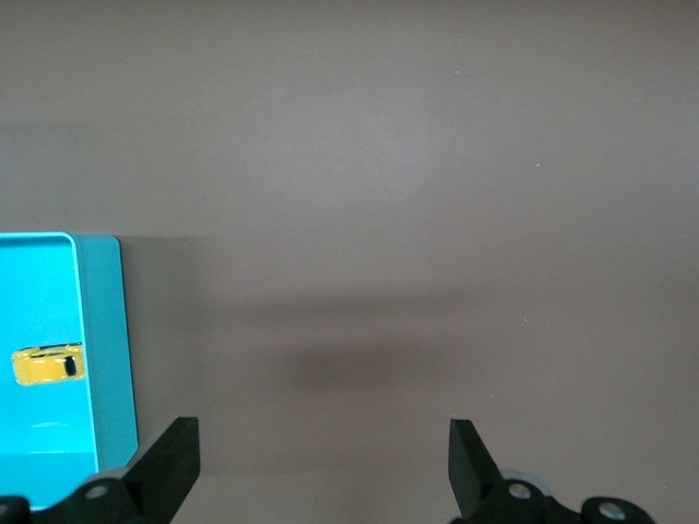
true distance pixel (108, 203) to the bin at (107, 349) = 7.2 inches
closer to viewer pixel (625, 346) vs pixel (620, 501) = pixel (620, 501)
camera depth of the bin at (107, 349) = 19.6 inches
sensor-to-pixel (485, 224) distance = 21.0 inches
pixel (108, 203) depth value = 21.1 inches
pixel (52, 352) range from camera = 21.7 inches
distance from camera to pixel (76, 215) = 21.2 inches
